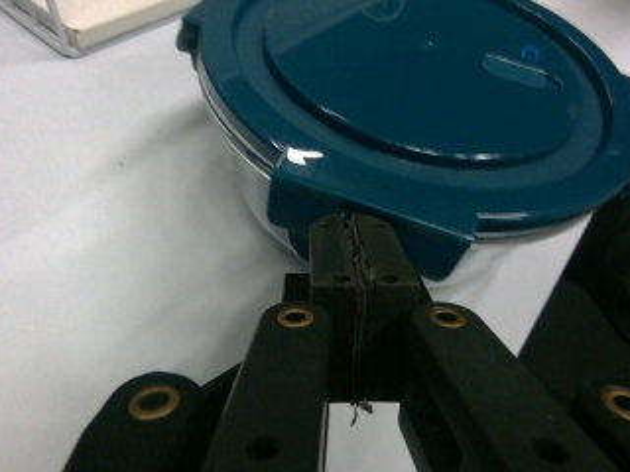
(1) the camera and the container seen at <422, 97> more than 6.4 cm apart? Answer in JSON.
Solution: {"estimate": true}
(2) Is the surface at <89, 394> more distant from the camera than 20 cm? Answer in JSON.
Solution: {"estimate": false}
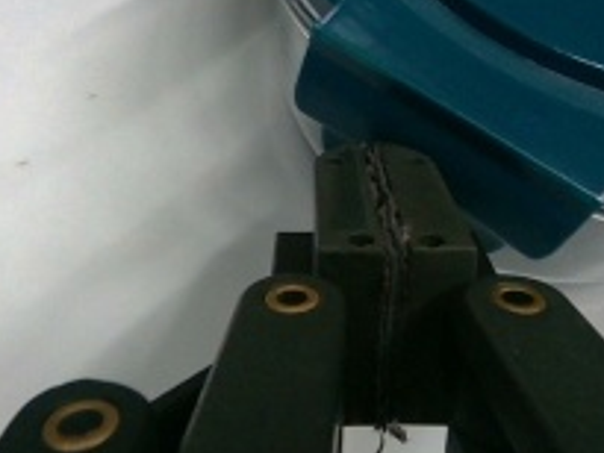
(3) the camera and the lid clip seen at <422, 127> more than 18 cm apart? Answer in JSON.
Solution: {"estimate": false}
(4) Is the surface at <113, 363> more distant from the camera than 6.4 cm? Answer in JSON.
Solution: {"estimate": true}
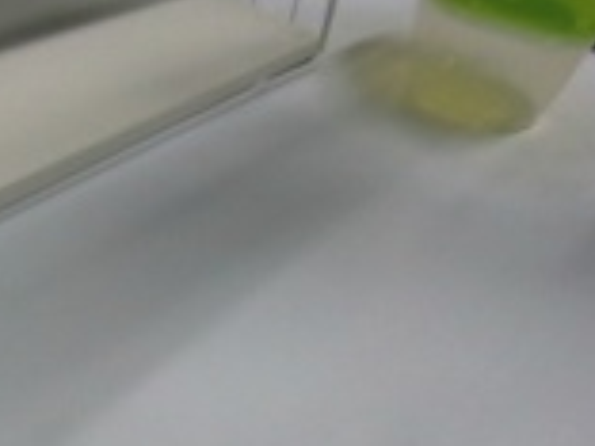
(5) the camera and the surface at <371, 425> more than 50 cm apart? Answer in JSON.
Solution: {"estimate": false}
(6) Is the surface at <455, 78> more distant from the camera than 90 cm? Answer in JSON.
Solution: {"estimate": false}
